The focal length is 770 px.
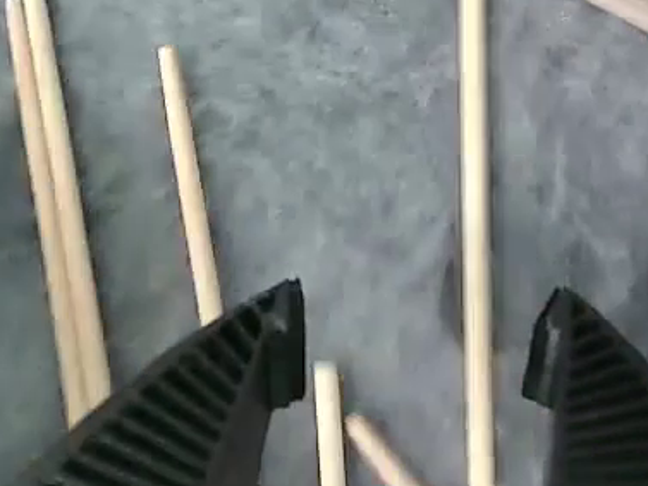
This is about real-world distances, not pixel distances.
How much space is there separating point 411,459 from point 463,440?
0.51 inches

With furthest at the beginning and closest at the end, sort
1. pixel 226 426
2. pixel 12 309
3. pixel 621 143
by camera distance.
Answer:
pixel 12 309 > pixel 621 143 > pixel 226 426

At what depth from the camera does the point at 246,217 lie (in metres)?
0.20

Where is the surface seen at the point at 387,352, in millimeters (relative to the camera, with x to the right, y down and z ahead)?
(15, 26, 189)

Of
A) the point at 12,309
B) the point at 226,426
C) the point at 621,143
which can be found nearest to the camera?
the point at 226,426

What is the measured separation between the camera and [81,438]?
0.311ft

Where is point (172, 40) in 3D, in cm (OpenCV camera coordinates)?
(-4.1, -5.6, 21.1)

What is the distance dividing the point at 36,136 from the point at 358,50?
9.0cm

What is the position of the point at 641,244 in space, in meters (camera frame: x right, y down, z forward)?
(0.075, 0.000, 0.179)

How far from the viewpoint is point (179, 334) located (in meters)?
0.20

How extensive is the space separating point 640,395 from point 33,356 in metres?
0.16

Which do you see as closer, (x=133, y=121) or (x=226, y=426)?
(x=226, y=426)

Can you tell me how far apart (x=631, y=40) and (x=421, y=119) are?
5.5cm

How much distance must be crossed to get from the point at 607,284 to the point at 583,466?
0.10 meters

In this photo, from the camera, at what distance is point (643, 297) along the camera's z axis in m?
0.18

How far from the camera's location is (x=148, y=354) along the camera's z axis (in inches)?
7.99

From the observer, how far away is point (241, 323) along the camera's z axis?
118mm

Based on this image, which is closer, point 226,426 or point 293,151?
point 226,426

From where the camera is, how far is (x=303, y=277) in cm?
19.6

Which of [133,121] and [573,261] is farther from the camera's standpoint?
[133,121]

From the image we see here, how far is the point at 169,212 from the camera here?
0.674ft

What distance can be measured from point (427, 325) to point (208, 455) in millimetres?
101

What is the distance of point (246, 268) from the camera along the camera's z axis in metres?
0.20
